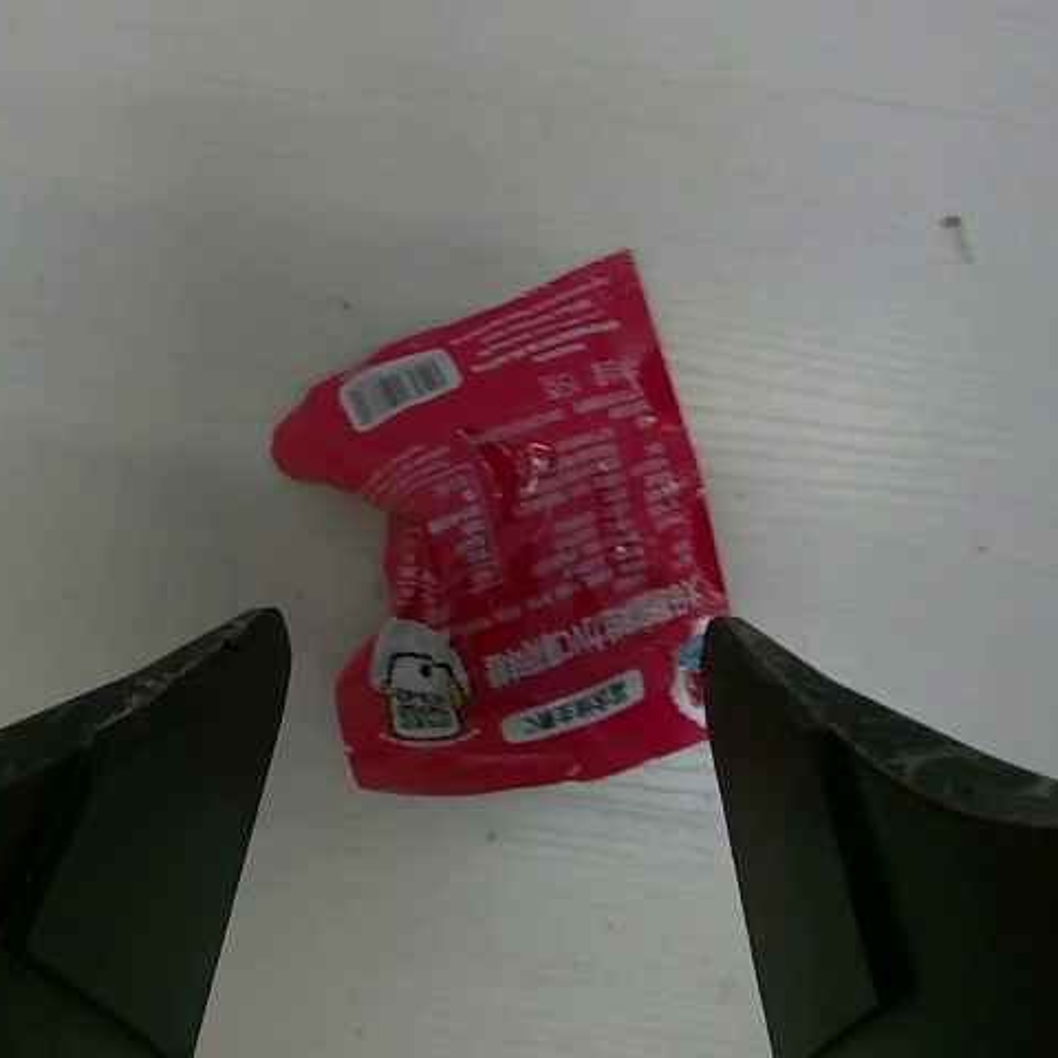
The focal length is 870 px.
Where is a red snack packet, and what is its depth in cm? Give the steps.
Location: (516, 435)
Edge pixels: (452, 327), (565, 779)
Size in the image = √((565 - 452)² + (779 - 327)²) = 466 px
True size ≈ 9.7 cm
Depth = focal length × true size / size in the image = 870 × 9.7 / 466 = 18.1 cm
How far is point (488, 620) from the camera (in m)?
0.168
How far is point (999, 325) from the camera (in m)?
0.178
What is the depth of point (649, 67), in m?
0.170
